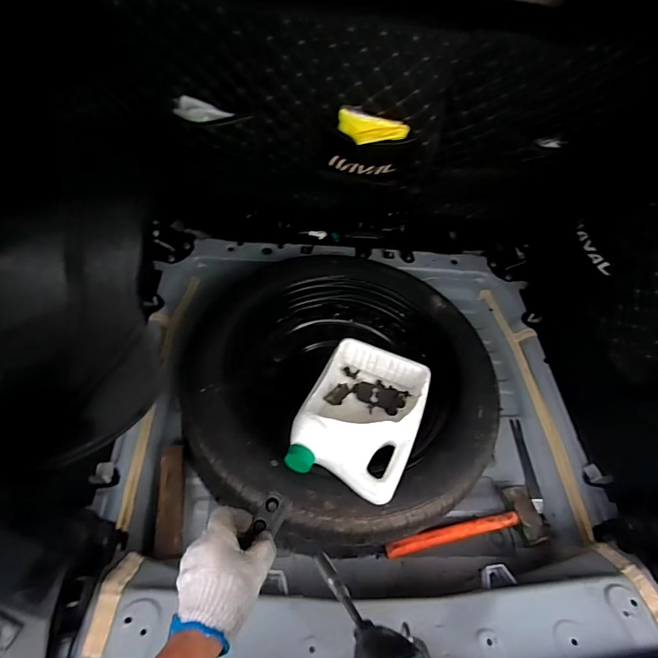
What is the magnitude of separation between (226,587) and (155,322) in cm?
72.9

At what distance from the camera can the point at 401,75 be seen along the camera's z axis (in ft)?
2.330

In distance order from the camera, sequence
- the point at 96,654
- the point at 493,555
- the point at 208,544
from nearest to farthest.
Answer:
the point at 208,544 → the point at 96,654 → the point at 493,555

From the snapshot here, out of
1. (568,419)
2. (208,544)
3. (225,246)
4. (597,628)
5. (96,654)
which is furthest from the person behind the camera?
(225,246)

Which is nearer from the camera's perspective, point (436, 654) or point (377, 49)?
point (436, 654)

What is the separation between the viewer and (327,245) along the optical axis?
1.194 meters

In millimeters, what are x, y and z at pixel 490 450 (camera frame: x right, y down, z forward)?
(314, 235, 829)

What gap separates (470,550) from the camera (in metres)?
0.812

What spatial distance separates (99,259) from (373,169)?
0.600m

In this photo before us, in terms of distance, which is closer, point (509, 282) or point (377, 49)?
point (377, 49)

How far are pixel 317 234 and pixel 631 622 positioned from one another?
39.14 inches

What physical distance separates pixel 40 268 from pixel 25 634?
0.426m

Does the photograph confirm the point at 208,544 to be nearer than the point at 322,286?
Yes

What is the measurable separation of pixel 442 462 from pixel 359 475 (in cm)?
17.1

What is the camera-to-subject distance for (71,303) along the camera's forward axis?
1.518ft

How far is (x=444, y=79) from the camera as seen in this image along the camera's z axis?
728 millimetres

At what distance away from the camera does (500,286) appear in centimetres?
123.7

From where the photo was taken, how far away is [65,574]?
0.548 m

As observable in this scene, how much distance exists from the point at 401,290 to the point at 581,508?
0.596 m

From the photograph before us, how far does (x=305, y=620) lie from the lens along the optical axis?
58.6cm

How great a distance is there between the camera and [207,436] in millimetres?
765

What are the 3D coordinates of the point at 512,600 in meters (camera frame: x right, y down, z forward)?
(0.269, 0.400, 0.629)

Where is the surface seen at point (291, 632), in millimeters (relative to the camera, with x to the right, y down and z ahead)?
(-50, 405, 570)
